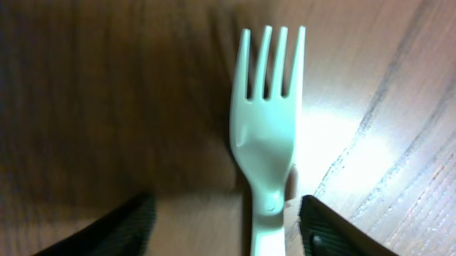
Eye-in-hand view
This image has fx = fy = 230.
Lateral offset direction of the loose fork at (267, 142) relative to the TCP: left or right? The lateral correction needed for the loose fork at (267, 142) is to the right.
